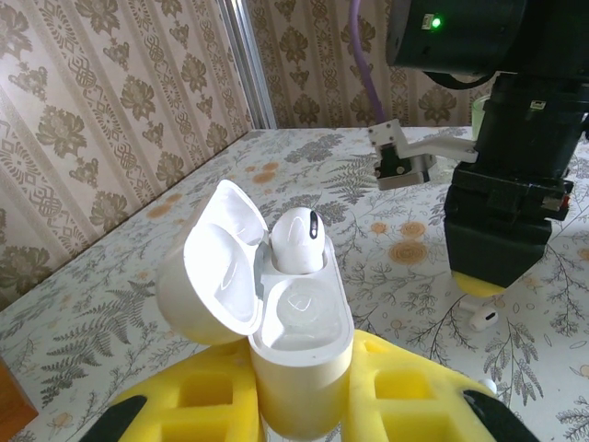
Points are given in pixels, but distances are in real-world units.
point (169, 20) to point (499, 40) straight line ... 62 cm.
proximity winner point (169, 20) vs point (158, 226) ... Point (158, 226).
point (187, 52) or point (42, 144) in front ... Point (42, 144).
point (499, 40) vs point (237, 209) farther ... Point (499, 40).
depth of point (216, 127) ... 76 cm.
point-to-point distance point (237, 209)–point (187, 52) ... 69 cm.
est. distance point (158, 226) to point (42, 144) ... 19 cm.
